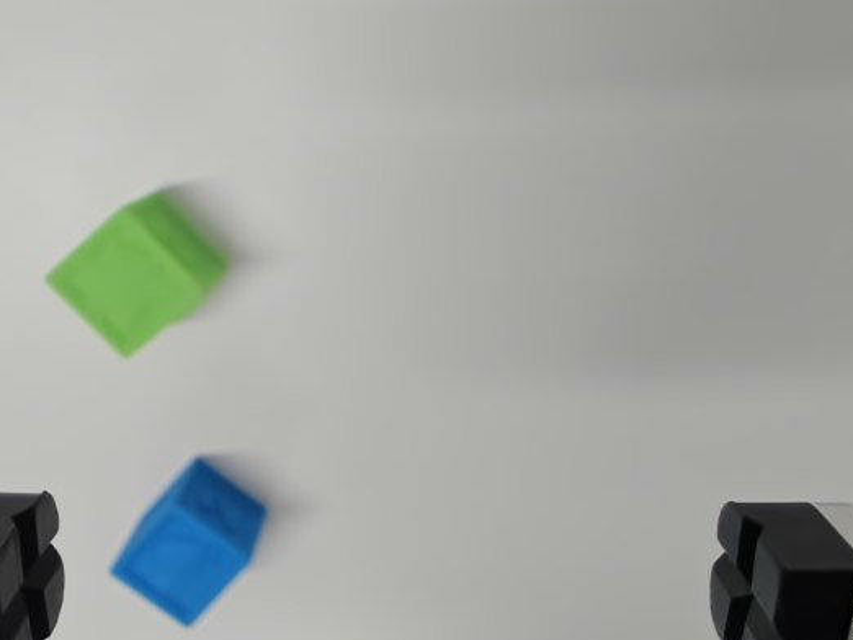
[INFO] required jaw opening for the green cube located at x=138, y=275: 80 mm
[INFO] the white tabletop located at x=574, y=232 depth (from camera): 441 mm
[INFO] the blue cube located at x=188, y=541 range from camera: 433 mm
